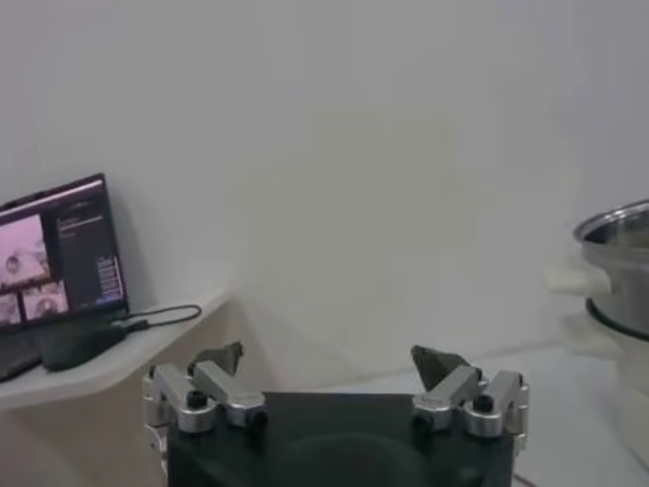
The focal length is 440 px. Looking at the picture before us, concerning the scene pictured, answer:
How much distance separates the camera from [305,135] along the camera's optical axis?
0.718 meters

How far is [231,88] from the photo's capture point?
28.87 inches

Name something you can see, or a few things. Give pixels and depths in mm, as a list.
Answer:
- laptop (38,260): 798 mm

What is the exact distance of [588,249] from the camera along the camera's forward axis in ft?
1.283

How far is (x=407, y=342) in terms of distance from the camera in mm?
723

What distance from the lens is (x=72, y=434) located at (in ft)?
2.813

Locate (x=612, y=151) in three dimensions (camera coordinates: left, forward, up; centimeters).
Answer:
(-41.7, 63.7, 13.3)

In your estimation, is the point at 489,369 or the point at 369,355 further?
the point at 369,355

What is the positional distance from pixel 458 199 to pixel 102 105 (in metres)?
0.651

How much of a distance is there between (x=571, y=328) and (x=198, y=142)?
2.040 feet

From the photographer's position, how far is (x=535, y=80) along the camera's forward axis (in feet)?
2.114

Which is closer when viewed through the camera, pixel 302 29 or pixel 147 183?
pixel 302 29

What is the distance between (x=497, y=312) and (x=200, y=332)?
0.514 m

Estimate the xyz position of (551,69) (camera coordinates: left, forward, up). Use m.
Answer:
(-0.331, 0.639, 0.253)

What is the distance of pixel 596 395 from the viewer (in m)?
0.529

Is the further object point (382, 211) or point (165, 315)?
point (382, 211)

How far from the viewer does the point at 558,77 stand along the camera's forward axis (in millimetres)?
638

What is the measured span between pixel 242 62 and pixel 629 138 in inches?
23.69
